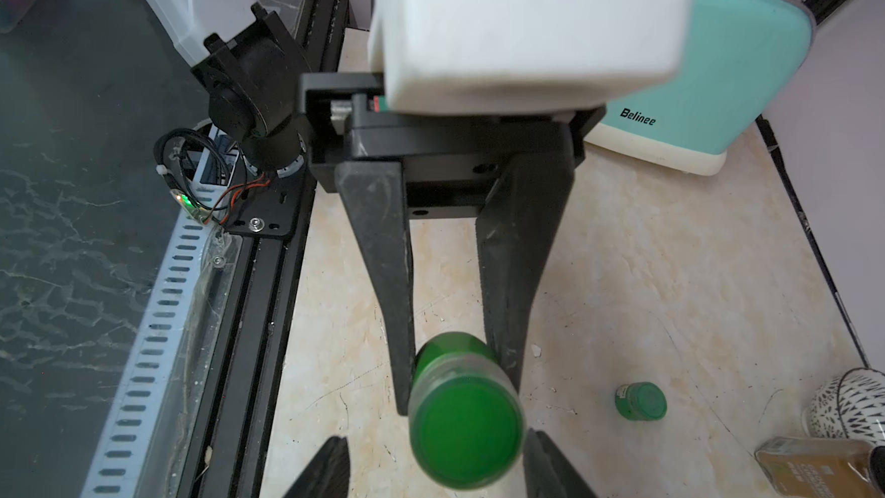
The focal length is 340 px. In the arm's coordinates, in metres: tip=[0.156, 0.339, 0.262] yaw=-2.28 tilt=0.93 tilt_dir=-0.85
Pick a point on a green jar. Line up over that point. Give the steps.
Green jar: pixel (467, 421)
Spot straight below the gripper: (435, 453)
Gap right in the picture ≈ 0.007 m
Gap up in the picture ≈ 0.007 m
Picture right, in the arm's axes = (cos(yaw), sin(yaw)) = (cos(-2.28), sin(-2.28)) = (-0.651, -0.759)
Picture up, in the arm's axes = (-sin(yaw), cos(yaw)) = (0.759, -0.651)
Move = gap right × picture right + gap up × picture up = 0.007 × (-0.651, -0.759) + 0.007 × (0.759, -0.651) = (0.001, -0.010) m
New position = tip + move = (0.156, 0.339) + (0.001, -0.010) = (0.157, 0.329) m
Distance to move = √(0.001² + (-0.010)²) = 0.010 m
Lined up before moving (within 0.02 m)? 0.010 < 0.02, so yes
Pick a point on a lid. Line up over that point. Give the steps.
Lid: pixel (648, 398)
Spot straight below the gripper: (435, 453)
Gap right in the picture ≈ 0.250 m
Gap up in the picture ≈ 0.037 m
Picture right, in the arm's axes = (cos(yaw), sin(yaw)) = (cos(-2.28), sin(-2.28)) = (-0.651, -0.759)
Picture up, in the arm's axes = (-sin(yaw), cos(yaw)) = (0.759, -0.651)
Move = gap right × picture right + gap up × picture up = 0.250 × (-0.651, -0.759) + 0.037 × (0.759, -0.651) = (-0.135, -0.214) m
New position = tip + move = (0.156, 0.339) + (-0.135, -0.214) = (0.021, 0.125) m
Distance to move = √((-0.135)² + (-0.214)²) = 0.253 m
Lined up before moving (within 0.02 m)? 0.253 ≥ 0.02, so no
